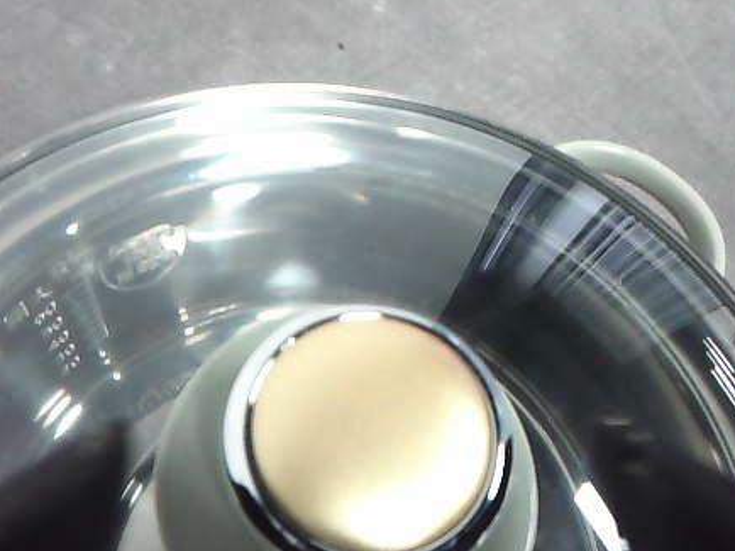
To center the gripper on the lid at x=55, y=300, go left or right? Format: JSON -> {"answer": "left"}
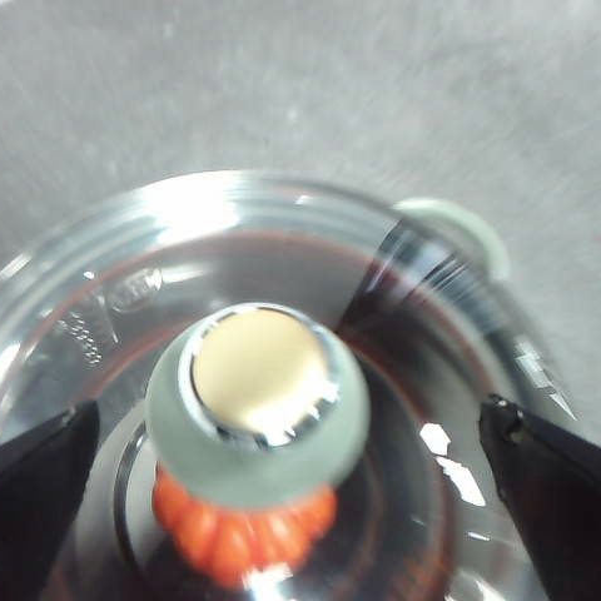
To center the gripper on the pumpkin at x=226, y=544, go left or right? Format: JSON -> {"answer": "left"}
